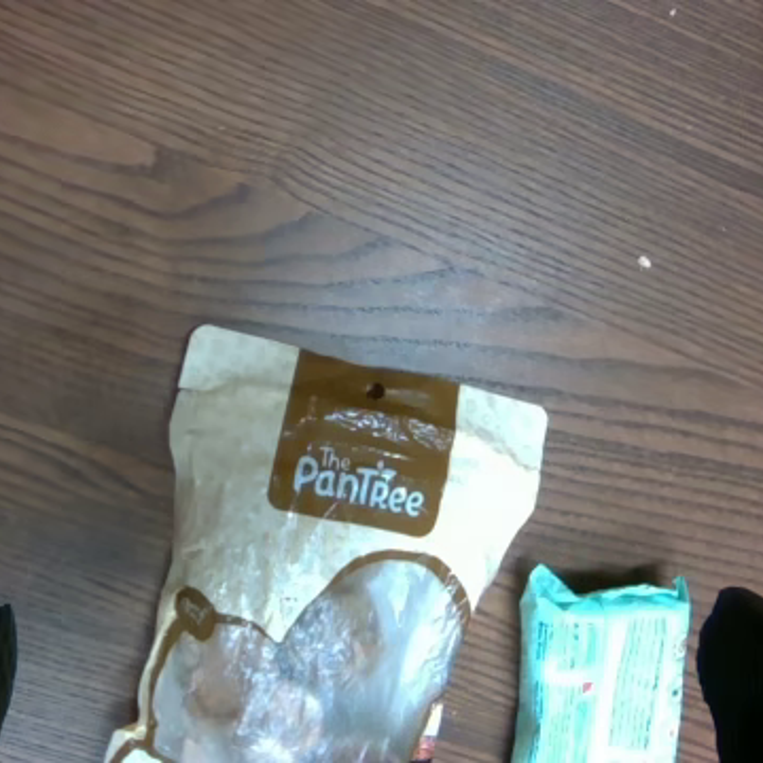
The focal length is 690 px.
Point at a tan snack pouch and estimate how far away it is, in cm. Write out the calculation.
Location: (344, 528)
Edges: (171, 546), (475, 605)
Size in the image = √((475 - 171)² + (605 - 546)²) = 310 px
Physical size ≈ 12.8 cm
Distance = focal length × physical size / size in the image = 690 × 12.8 / 310 = 28.5 cm
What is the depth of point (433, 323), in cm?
30.0
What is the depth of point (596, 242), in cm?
30.7
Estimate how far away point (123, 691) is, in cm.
29.4
